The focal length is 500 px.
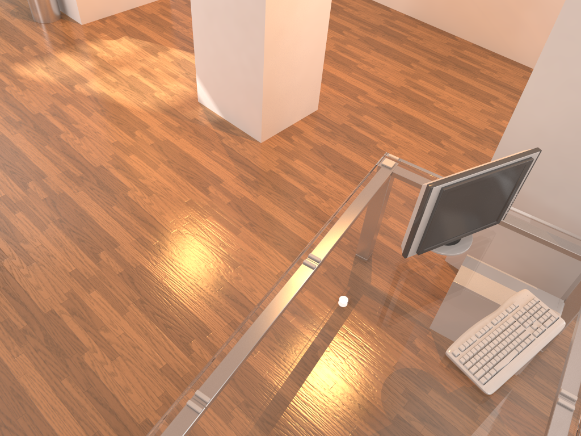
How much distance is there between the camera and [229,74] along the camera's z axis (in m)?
3.48

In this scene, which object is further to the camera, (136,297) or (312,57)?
(312,57)

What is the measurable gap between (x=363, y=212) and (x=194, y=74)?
2604mm

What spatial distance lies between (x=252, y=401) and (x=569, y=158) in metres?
1.65

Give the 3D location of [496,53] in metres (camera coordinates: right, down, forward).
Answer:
(1.97, -1.58, 4.82)

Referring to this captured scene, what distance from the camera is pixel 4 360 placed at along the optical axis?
2.38m

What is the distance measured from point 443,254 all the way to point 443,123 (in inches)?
87.3

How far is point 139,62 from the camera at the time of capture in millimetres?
4274

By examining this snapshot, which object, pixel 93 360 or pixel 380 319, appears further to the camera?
pixel 93 360

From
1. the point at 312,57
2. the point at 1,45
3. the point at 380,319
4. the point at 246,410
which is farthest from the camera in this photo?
the point at 1,45

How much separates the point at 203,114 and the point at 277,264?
1530 millimetres

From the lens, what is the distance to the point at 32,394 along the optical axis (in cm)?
228

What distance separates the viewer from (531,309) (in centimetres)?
184

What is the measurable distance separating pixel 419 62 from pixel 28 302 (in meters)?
3.73

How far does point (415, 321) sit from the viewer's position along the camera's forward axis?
180cm

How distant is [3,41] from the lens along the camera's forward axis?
436 centimetres

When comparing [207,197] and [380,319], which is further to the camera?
[207,197]

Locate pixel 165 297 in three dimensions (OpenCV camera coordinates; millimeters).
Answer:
(-667, 422, 2681)

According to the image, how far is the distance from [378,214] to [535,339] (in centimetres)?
77

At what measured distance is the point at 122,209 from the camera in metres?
3.10

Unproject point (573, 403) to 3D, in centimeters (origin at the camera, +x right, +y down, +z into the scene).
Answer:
(92, 60, 163)

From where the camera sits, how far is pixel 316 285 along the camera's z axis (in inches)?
74.1

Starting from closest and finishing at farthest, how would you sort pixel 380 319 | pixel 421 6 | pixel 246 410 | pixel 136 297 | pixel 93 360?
pixel 246 410 → pixel 380 319 → pixel 93 360 → pixel 136 297 → pixel 421 6
